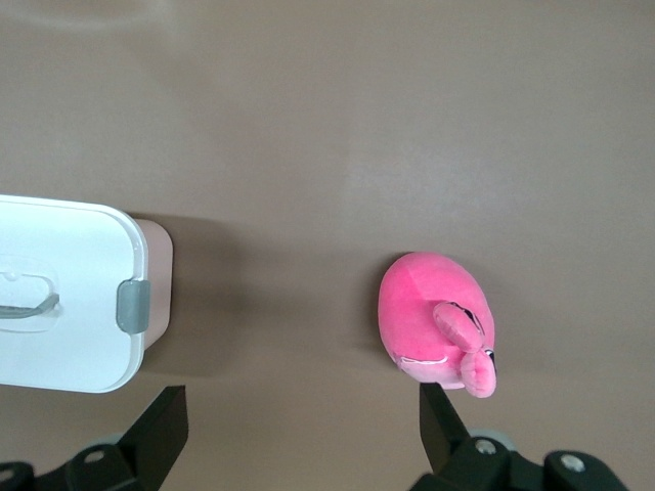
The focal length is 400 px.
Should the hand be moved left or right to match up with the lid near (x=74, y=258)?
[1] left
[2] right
1

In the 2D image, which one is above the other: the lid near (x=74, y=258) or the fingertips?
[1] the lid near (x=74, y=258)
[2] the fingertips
1

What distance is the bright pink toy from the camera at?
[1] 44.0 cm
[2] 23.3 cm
1

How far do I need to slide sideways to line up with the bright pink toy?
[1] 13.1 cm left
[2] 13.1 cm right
2

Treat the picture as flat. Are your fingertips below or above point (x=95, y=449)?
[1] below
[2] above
2

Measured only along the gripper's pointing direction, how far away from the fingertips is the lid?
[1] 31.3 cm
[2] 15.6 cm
1

